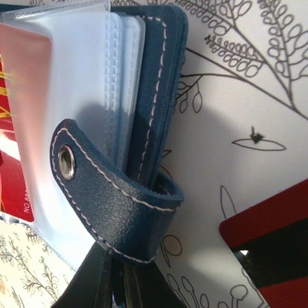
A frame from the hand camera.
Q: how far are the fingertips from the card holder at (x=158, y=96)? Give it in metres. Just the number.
0.058

